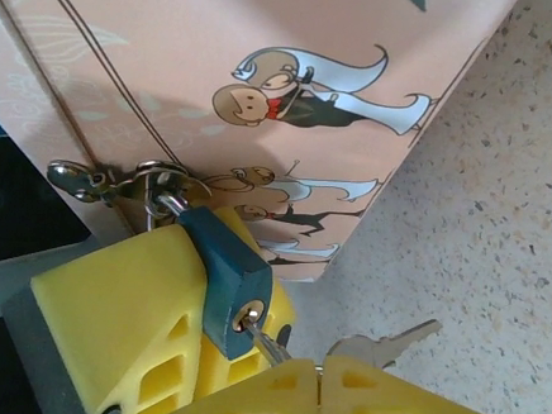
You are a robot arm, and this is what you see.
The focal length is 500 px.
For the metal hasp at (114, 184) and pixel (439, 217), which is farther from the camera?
Pixel (439, 217).
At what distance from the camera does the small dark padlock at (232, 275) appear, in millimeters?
98 mm.
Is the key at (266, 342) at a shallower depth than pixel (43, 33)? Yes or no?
No.
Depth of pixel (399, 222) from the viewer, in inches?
10.1 in.
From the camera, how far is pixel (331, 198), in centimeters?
12.6 cm.
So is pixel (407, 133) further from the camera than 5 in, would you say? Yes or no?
No.
